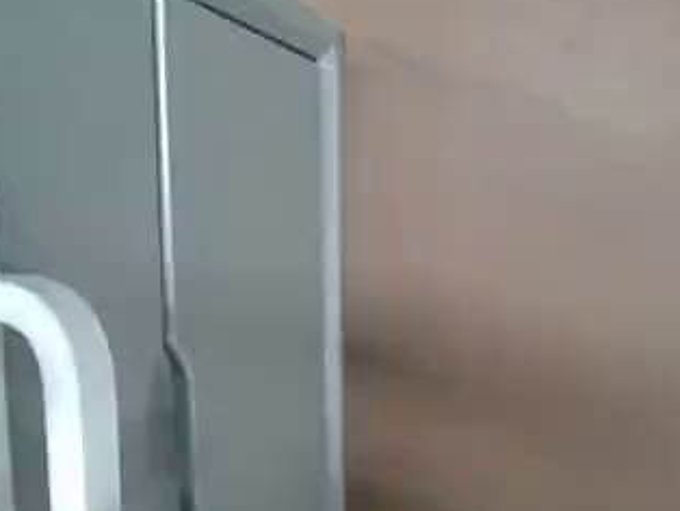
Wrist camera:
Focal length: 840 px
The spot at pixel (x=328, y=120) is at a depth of 38.4 cm.
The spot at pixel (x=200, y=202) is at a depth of 26.3 cm.
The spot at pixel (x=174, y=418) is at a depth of 24.5 cm.
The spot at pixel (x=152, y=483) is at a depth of 23.2 cm.
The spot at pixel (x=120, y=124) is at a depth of 21.9 cm.
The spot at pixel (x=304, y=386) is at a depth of 35.8 cm.
